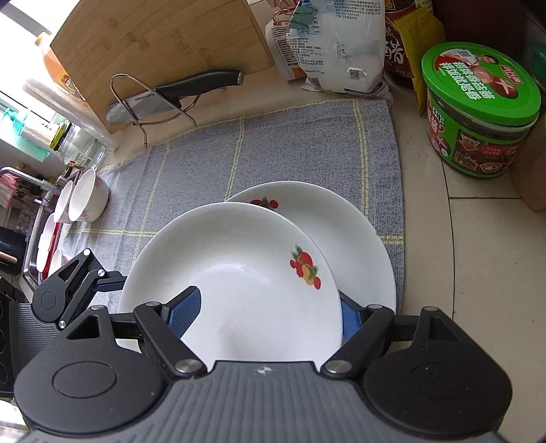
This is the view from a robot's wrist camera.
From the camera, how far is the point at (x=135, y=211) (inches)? Estimated at 14.3 in.
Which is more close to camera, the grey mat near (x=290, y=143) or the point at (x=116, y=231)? The grey mat near (x=290, y=143) is closer to the camera.
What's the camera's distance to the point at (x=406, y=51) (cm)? It's about 14.3 cm away.
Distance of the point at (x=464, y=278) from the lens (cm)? About 14.6 cm from the camera.
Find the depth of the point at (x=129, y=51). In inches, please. Roughly 9.9 in.
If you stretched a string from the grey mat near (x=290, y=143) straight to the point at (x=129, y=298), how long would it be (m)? About 0.217 m, straight-line.
